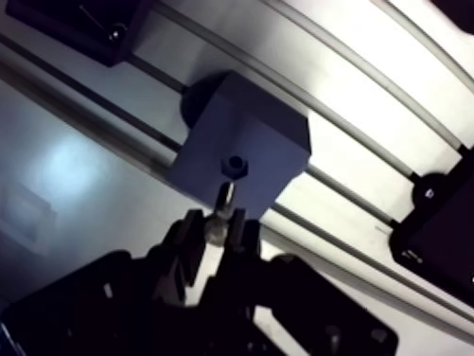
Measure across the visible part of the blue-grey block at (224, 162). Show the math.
Real span ≈ 9.5 cm
Edge pixels: (201, 201), (268, 94)
Span in pixels = √((268 - 201)² + (201 - 94)²) = 126 px
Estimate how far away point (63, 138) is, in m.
0.293
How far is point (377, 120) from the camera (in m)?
0.294
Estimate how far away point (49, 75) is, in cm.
27.5
